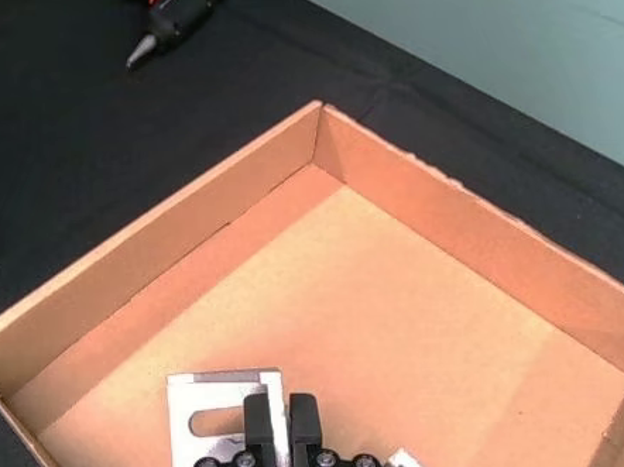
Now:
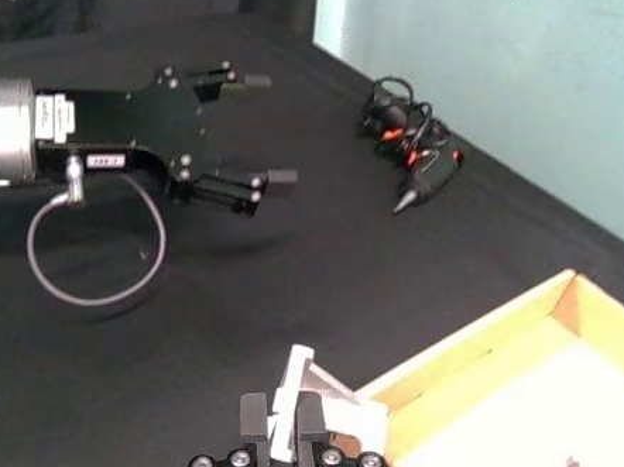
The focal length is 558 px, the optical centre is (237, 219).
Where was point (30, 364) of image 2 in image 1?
out of view
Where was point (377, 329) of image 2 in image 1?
[85, 223]
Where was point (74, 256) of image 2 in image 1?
out of view
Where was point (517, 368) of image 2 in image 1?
[262, 238]
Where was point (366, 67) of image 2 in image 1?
out of view
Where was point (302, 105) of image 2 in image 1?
out of view
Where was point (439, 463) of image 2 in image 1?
[140, 387]
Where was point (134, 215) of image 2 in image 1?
out of view
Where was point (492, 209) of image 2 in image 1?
[259, 44]
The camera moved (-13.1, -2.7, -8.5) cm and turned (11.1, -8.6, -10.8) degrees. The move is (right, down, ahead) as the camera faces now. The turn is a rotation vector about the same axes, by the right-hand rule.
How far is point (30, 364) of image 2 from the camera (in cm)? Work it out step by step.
Same point in image 1: out of view, so can't triangulate
Depth by eye: about 32.8 cm
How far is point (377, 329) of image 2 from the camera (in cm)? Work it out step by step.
Same point in image 1: (85, 223)
Lens distortion: small
With the camera's turn undone = (85, 223) rotated by (-11.1, 8.6, 10.8) degrees = (162, 310)
Parallax in x = 162 - 377 = -215 px
Pixels from centre = 162 - 237 = -75 px
Depth = (focal length * move right - pixels from centre * move ahead) / parallax = (558 * (-13.1) - (-75) * (-8.5)) / (-215) = (-7309.8 - 637.5) / (-215) = -7947.3 / (-215) = 37.0 cm
